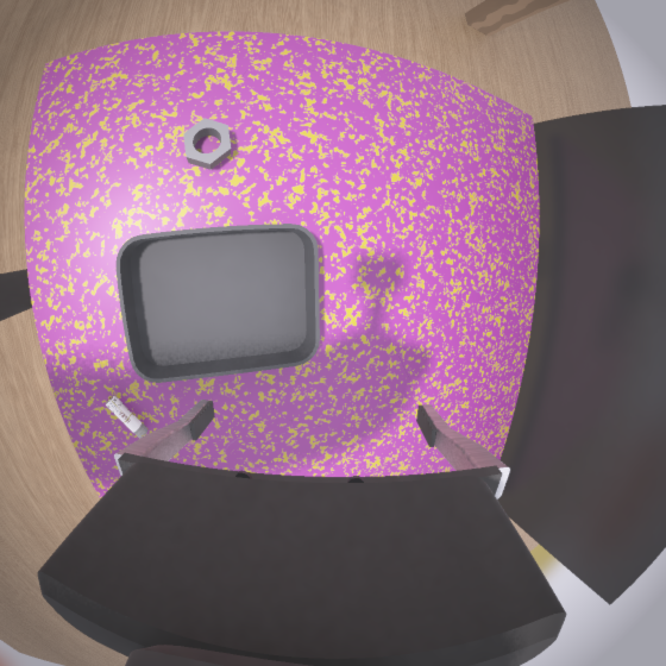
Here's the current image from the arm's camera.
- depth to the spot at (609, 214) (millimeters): 301
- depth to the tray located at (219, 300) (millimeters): 263
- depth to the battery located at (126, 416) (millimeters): 246
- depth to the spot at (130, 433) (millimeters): 263
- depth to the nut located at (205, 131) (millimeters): 208
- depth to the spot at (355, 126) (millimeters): 262
